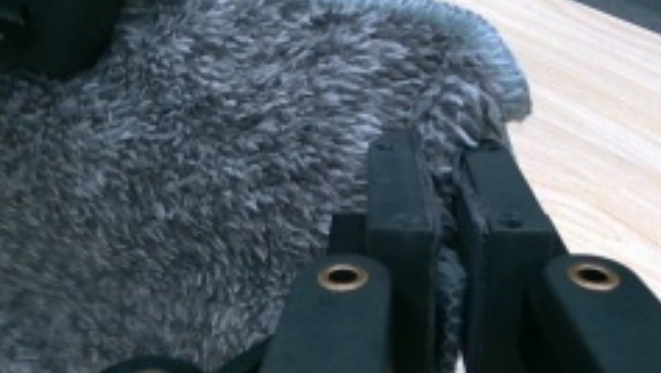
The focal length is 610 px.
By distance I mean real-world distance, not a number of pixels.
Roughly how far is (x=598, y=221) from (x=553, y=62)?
11.2 centimetres

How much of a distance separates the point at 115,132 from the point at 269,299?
57 mm

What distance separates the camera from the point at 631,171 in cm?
27.0

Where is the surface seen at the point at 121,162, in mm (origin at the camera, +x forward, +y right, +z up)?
(131, -44, 5)

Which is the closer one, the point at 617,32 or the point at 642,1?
the point at 617,32

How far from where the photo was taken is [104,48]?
0.139m

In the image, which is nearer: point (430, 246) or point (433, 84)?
point (430, 246)

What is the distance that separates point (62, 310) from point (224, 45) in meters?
0.067

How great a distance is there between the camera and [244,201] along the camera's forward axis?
10.4cm

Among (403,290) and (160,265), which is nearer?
(403,290)

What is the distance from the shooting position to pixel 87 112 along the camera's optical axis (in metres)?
0.138

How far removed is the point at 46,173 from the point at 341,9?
0.075 m

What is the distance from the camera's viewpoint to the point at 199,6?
0.122m

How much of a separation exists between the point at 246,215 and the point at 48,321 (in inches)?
2.39

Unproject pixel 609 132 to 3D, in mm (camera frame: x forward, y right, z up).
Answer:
(288, 138, 27)

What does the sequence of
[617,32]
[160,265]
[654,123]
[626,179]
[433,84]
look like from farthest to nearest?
[617,32], [654,123], [626,179], [160,265], [433,84]

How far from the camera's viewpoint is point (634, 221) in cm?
25.2

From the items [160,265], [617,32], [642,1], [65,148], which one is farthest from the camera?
[642,1]

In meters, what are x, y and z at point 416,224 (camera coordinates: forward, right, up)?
(0.071, 0.010, -0.004)

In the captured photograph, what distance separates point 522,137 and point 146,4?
0.661 ft

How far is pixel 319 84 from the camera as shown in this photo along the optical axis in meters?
0.100

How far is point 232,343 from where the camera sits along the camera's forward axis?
0.357 feet

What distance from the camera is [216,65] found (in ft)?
0.364
